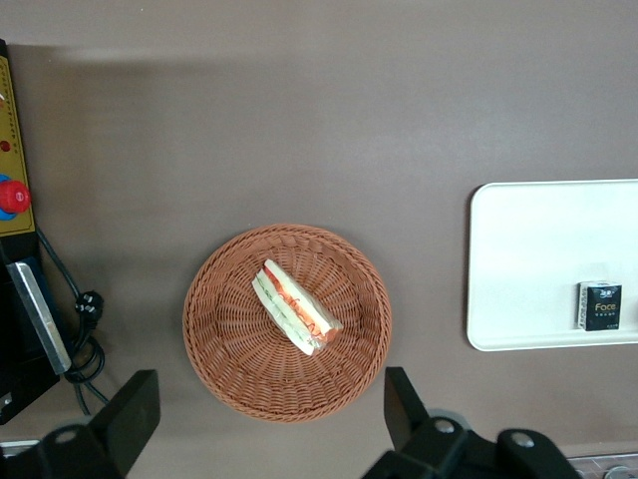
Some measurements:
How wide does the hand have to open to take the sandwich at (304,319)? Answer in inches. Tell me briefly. The estimated width of the sandwich at (304,319) is 2.3 inches.
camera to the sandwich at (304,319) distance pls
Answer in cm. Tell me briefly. Measured from the camera, the sandwich at (304,319) is 49.1 centimetres away.
